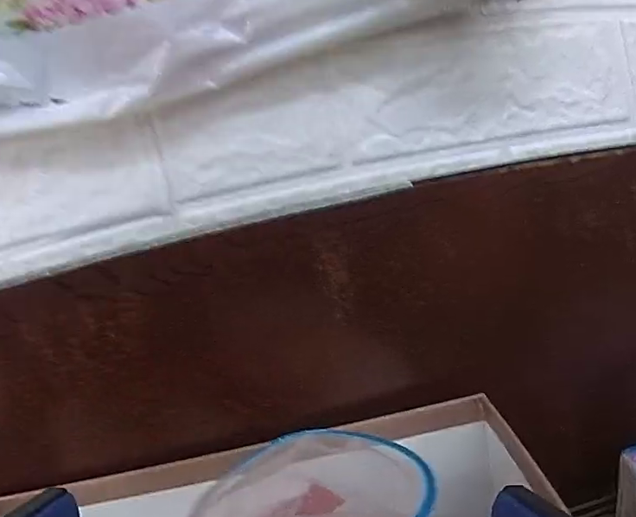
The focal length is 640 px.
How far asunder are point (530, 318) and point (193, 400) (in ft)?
0.641

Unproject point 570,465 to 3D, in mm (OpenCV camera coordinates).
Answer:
(163, 127, 374)

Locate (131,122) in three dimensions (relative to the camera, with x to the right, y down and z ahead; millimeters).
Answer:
(-101, -77, 341)

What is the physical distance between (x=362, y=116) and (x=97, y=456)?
0.803 ft

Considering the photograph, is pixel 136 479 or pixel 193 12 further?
pixel 136 479

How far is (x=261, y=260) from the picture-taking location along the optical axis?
0.334 meters

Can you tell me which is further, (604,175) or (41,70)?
(604,175)

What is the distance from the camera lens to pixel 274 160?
1.168 feet

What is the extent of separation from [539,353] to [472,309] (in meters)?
0.052

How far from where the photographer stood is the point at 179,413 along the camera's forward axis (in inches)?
13.45

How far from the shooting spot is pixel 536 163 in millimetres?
341

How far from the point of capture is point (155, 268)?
32.9 centimetres

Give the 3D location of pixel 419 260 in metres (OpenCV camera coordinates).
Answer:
(0.054, 0.001, 0.342)

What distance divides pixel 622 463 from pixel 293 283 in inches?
8.75

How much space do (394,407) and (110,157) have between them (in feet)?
0.694

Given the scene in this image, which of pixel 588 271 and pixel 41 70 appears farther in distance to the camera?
pixel 588 271

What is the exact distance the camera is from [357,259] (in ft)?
1.112

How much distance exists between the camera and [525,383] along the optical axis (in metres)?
0.360

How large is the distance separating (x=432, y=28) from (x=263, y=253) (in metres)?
0.164

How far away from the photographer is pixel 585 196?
34.5 centimetres

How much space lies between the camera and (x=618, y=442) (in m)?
0.375
